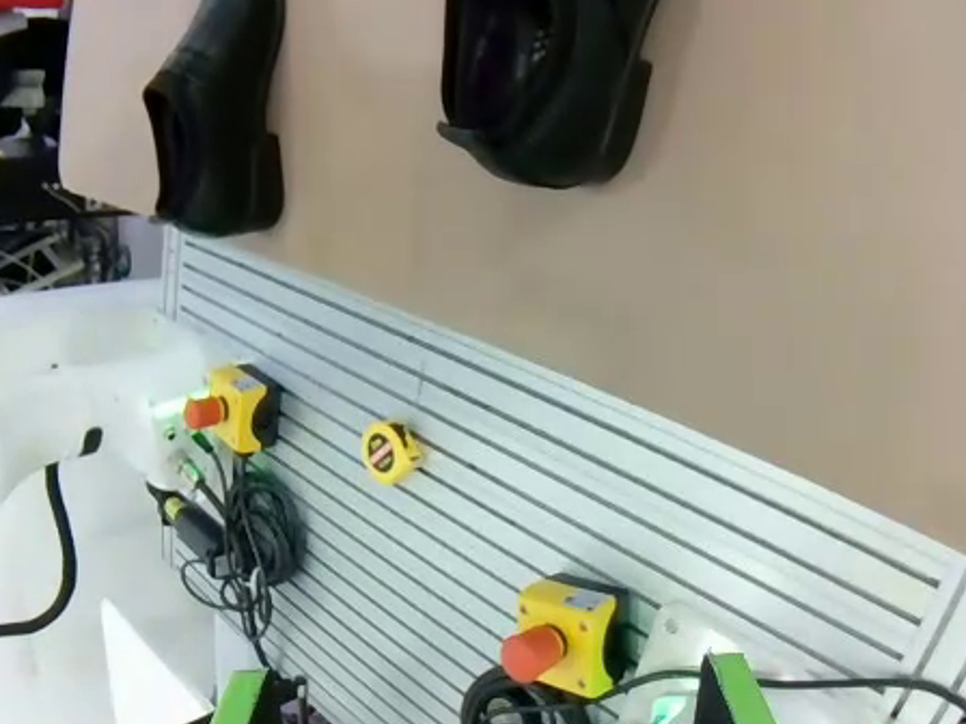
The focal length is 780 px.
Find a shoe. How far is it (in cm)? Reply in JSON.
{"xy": [205, 100], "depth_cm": 50.5}
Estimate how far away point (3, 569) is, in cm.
173.0
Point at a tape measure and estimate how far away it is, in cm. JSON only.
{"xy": [393, 451], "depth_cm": 74.9}
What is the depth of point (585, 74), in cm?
32.0
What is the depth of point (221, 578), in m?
1.015
